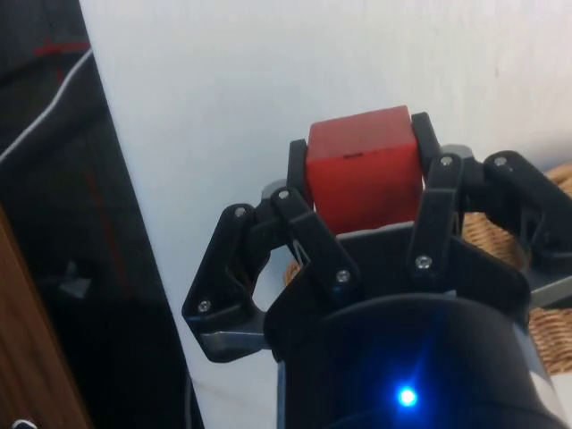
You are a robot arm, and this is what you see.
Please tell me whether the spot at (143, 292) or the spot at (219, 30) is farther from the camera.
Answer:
the spot at (143, 292)
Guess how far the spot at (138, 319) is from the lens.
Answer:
5.4 ft
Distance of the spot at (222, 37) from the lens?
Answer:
1.4 ft
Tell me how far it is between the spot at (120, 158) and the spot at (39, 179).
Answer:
0.8 ft
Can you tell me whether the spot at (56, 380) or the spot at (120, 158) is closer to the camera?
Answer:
the spot at (56, 380)
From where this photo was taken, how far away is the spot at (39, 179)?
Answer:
4.8 ft
